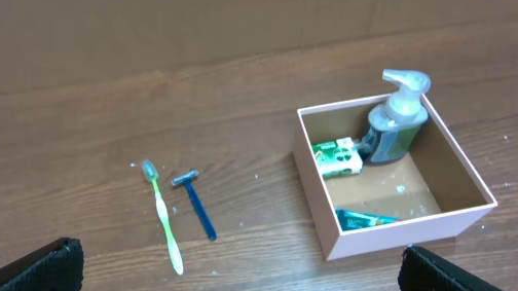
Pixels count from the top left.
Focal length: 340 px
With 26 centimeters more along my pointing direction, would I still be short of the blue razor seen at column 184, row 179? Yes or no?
yes
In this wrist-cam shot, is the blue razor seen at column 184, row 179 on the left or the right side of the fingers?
left
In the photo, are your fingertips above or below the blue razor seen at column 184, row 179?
below
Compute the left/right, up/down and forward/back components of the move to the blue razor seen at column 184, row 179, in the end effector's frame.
8.6 centimeters to the left, 21.3 centimeters down, 37.1 centimeters forward
